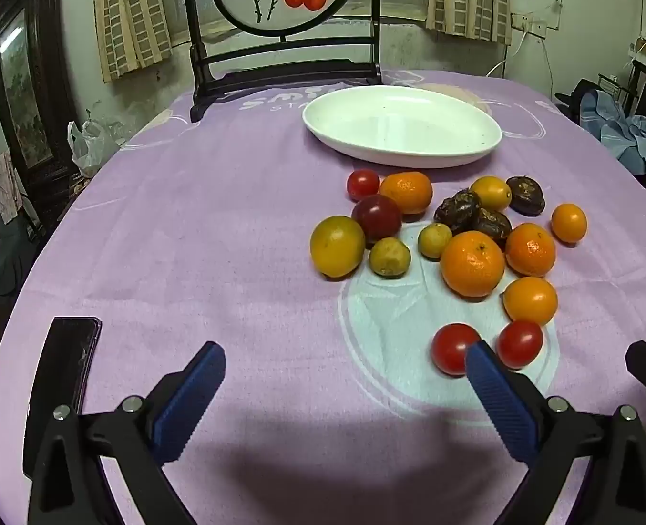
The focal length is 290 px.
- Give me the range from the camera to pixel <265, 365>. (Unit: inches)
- approx. 6.6 inches
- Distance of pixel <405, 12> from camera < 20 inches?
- nope
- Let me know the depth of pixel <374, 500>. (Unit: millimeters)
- approx. 110 millimeters
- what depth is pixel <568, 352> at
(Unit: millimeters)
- approx. 144 millimeters
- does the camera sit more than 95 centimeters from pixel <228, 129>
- nope
